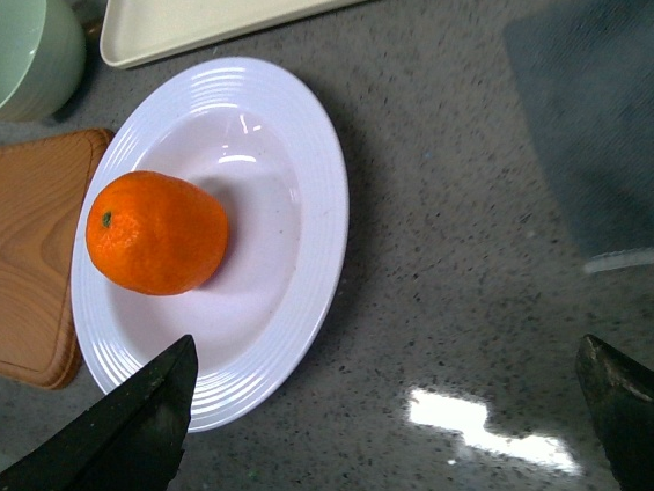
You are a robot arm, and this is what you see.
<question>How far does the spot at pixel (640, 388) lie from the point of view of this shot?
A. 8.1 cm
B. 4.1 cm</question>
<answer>A.</answer>
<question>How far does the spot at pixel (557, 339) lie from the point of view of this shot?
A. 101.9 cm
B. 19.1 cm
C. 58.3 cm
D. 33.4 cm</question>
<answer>B.</answer>
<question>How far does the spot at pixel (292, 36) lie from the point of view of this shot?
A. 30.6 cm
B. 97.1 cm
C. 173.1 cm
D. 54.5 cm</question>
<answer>A.</answer>
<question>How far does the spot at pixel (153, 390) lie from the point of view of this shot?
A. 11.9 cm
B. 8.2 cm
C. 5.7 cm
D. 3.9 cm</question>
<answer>B.</answer>
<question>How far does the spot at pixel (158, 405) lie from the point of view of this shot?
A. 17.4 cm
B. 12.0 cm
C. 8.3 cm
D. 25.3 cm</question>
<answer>C.</answer>
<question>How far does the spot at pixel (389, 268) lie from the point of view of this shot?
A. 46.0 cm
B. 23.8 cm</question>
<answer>B.</answer>
